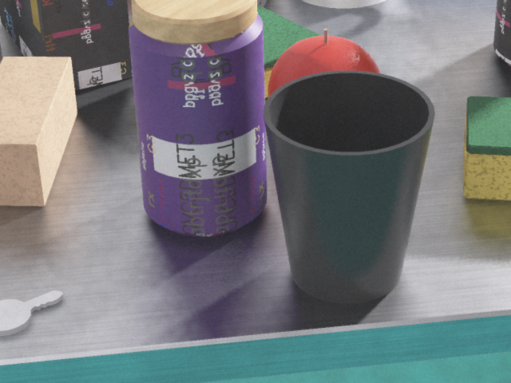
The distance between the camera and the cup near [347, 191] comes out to 26 in.
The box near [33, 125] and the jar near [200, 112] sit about 5 in from each other.
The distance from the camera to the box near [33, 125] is 32 in.
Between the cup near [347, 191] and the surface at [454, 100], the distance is 10 in.
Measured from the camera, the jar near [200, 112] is 29 in away.
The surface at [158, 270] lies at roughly 30 in from the camera.
